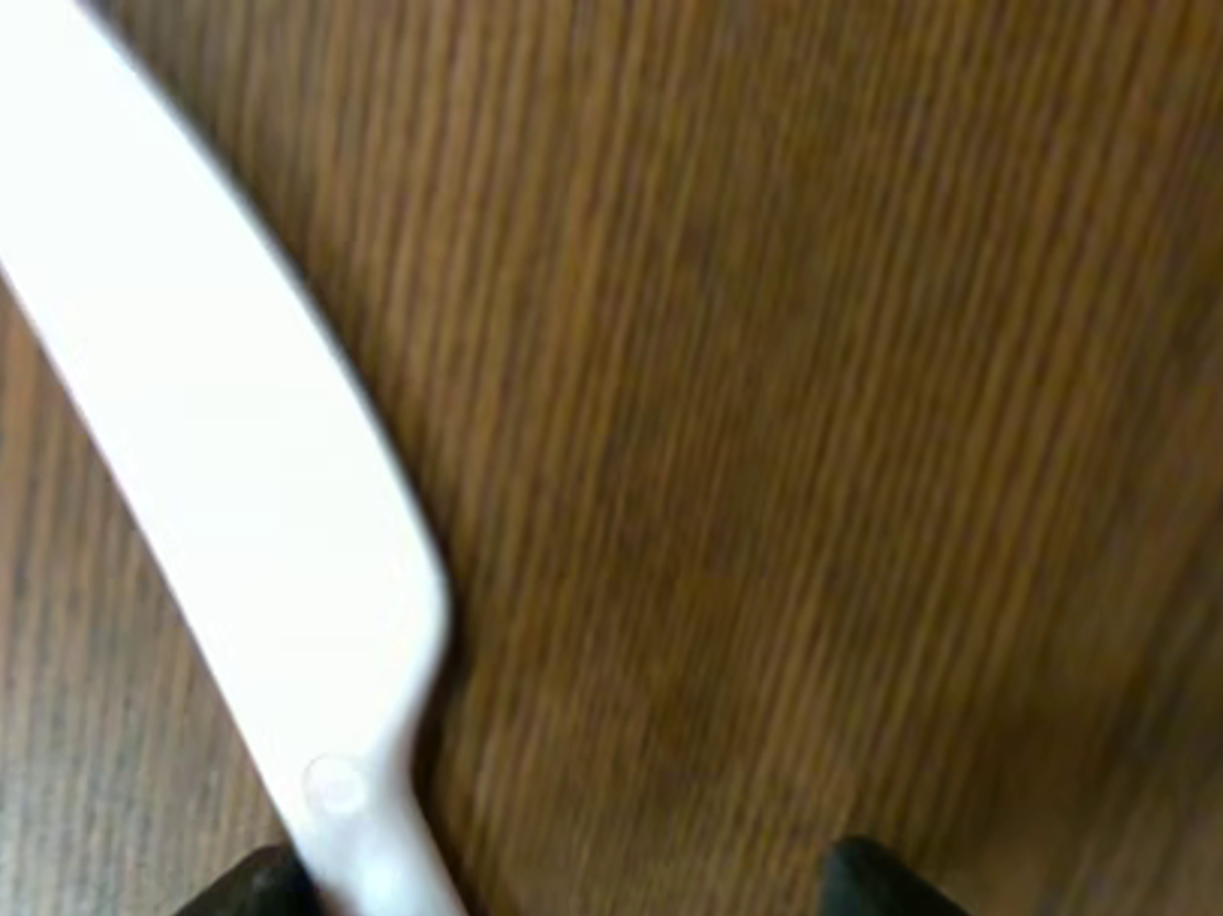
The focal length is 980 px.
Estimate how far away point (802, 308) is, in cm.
8.6
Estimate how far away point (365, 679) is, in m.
0.09
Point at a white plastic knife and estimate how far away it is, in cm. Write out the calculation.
Pixel: (191, 348)
Edges: (157, 560), (385, 444)
Span in the image = √((385 - 157)² + (560 - 444)²) = 256 px
Real span ≈ 2.2 cm
Depth = focal length × real span / span in the image = 980 × 2.2 / 256 = 8.4 cm
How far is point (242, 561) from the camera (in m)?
0.09
